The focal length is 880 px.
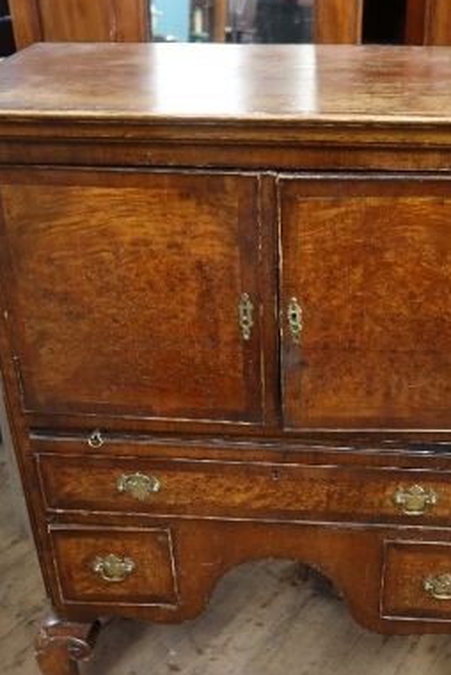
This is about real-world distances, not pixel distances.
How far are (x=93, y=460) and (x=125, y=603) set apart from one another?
292mm

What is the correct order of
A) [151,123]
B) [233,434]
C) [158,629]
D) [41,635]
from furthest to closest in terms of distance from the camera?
[158,629] > [41,635] > [233,434] > [151,123]

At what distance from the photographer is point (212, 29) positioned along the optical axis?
1.84 metres

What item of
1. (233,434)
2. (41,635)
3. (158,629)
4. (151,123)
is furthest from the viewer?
(158,629)

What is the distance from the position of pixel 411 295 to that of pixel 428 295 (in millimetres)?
23

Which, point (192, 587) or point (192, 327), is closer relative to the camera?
point (192, 327)

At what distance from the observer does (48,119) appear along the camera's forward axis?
3.55ft

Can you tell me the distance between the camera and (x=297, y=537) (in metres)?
1.35

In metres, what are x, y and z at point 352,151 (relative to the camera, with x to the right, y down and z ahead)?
(0.15, -0.22, 1.06)

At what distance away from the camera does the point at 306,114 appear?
1.04m

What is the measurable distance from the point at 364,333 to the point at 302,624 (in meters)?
1.09

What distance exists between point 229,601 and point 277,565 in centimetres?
17

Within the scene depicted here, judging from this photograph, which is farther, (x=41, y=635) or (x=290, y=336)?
(x=41, y=635)

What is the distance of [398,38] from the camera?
1895 mm

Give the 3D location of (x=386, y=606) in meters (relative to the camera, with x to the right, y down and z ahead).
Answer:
(0.26, 0.44, 1.38)

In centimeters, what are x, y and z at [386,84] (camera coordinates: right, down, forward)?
(22, -33, 120)

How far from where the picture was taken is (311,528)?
134 centimetres

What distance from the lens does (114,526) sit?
138 cm

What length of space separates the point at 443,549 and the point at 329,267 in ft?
1.63

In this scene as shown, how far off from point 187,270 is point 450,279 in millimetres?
338

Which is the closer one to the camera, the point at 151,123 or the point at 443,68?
the point at 151,123

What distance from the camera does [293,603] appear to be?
2073mm

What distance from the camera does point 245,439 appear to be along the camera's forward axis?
127 centimetres
